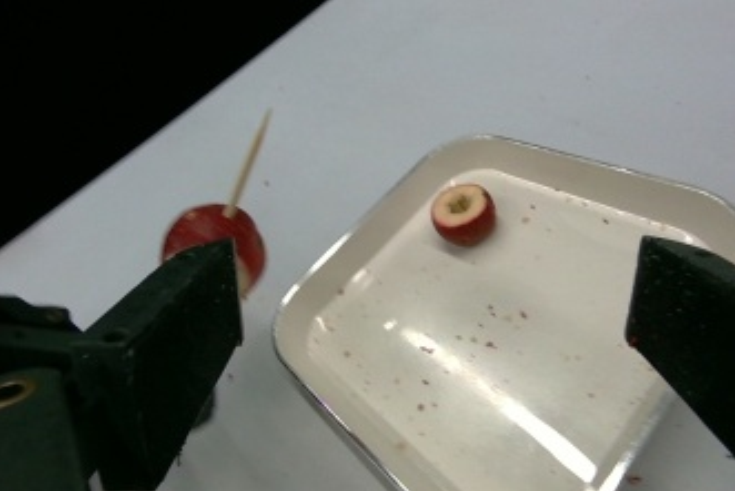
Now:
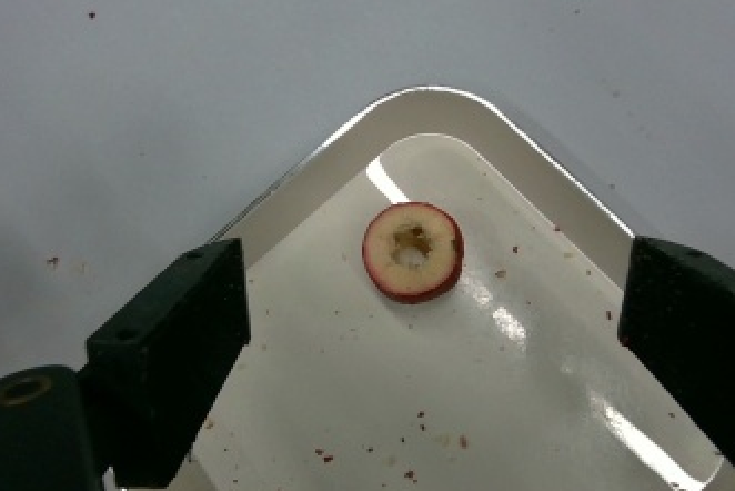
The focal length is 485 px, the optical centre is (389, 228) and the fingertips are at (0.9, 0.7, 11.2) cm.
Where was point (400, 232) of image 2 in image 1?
[452, 202]
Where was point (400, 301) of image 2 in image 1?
[463, 244]
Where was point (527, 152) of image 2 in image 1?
[528, 152]
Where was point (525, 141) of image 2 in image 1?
[525, 147]
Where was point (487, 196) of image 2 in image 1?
[509, 189]
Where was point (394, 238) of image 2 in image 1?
[449, 206]
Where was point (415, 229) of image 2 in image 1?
[460, 200]
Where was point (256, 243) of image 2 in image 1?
[367, 246]
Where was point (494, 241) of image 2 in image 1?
[518, 206]
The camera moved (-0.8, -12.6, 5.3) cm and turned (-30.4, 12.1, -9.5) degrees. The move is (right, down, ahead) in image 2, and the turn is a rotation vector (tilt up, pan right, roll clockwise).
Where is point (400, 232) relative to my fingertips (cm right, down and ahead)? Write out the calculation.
In image 1: (452, 202)
Lens distortion: small
With the camera's turn undone = (452, 202) rotated by (30.4, -12.1, 9.5) degrees = (378, -86)
Shift in y = -86 - 232 = -318 px
Pixels from centre = -86 - 228 = -314 px
Depth = (focal length * move down - pixels from centre * move ahead) / shift = (485 * (-12.6) - (-314) * 5.3) / (-318) = (-6111 - (-1664.2)) / (-318) = -4446.8 / (-318) = 14.0 cm
Right of the camera = (x - centre x) * depth / focal length = (400 - 389) * 14.0 / 485 = 0.3 cm
Down from the camera = (y - centre y) * depth / focal length = (232 - 228) * 14.0 / 485 = 0.1 cm
Offset = (right, down, depth) - fingertips = (0.3, 0.1, 14.0) - (0.9, 0.7, 11.2) = (-0.6, -0.6, 2.8) cm
Between the fingers? no
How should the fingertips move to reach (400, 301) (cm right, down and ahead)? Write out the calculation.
In image 1: (463, 244)
Lens distortion: small
With the camera's turn undone = (463, 244) rotated by (30.4, -12.1, 9.5) degrees = (380, -29)
Shift in y = -29 - 301 = -330 px
Pixels from centre = -29 - 228 = -257 px
Depth = (focal length * move down - pixels from centre * move ahead) / shift = (485 * (-12.6) - (-257) * 5.3) / (-330) = (-6111 - (-1362.1)) / (-330) = -4748.9 / (-330) = 14.4 cm
Right of the camera = (x - centre x) * depth / focal length = (400 - 389) * 14.4 / 485 = 0.3 cm
Down from the camera = (y - centre y) * depth / focal length = (301 - 228) * 14.4 / 485 = 2.2 cm
Offset = (right, down, depth) - fingertips = (0.3, 2.2, 14.4) - (0.9, 0.7, 11.2) = (-0.6, 1.5, 3.2) cm
Between the fingers? no
